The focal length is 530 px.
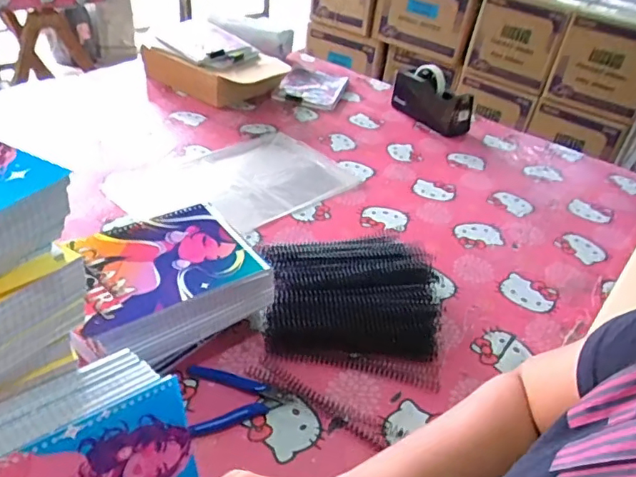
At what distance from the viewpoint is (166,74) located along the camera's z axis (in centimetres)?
124.9

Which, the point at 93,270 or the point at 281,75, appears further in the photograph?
the point at 281,75

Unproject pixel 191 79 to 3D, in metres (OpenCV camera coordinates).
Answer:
(-0.288, -0.362, 1.212)

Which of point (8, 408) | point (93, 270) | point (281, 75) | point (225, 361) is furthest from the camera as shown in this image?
point (281, 75)

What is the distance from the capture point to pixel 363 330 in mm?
658

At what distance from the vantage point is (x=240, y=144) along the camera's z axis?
1.062 m

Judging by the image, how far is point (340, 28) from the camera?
92.60 inches

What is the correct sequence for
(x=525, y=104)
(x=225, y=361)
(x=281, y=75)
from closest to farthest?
(x=225, y=361) < (x=281, y=75) < (x=525, y=104)

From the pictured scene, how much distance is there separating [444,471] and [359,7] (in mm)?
2233

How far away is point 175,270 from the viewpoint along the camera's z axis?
579 millimetres

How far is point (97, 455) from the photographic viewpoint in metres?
0.410

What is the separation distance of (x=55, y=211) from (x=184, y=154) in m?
0.663

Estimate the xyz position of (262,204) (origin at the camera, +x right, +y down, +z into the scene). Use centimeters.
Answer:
(-9.5, -5.8, 91.0)

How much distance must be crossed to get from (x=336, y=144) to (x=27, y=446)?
857mm

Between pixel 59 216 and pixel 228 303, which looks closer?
pixel 59 216

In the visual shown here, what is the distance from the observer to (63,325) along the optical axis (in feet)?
1.365

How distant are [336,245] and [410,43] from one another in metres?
1.706

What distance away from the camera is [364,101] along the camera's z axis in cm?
135.0

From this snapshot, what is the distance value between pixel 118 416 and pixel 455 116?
3.210 feet

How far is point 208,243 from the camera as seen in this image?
2.029 feet

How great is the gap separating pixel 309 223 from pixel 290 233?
4.2 cm

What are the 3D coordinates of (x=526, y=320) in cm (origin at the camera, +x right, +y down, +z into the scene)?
(29.1, 11.5, 74.5)

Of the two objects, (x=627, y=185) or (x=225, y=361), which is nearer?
(x=225, y=361)
